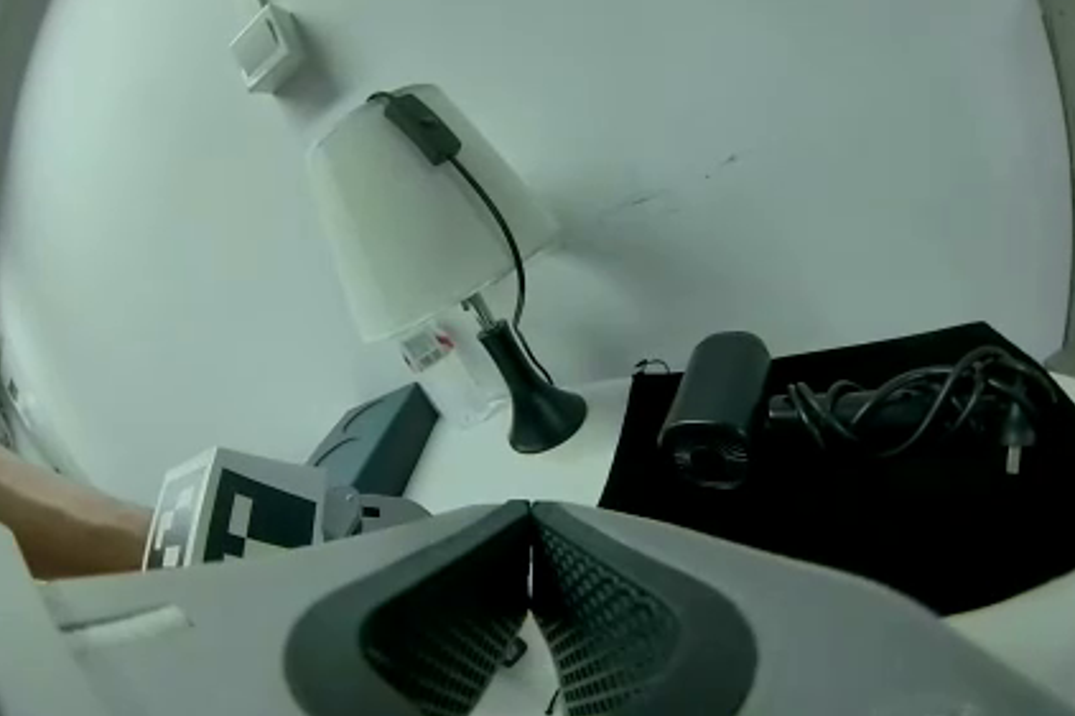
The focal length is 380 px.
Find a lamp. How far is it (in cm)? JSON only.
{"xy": [426, 220], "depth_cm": 26.6}
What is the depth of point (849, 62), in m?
0.31
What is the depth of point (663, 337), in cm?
47.2
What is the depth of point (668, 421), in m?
0.26
